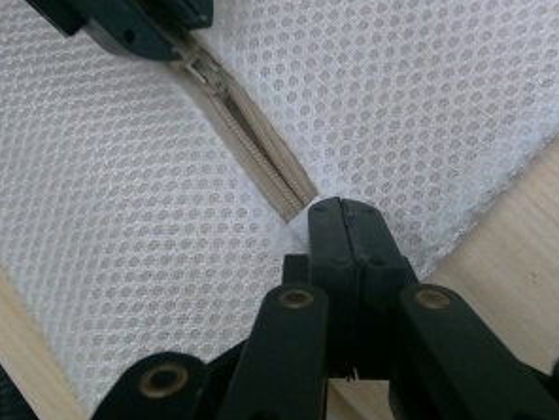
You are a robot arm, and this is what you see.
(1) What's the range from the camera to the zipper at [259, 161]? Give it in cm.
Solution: It's about 11.7 centimeters away.
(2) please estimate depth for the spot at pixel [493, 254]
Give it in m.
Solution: About 0.103 meters.
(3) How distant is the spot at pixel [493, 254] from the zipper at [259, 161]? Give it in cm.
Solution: Straight line: 6.8 centimeters.
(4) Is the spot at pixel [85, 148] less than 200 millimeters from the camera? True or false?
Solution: True
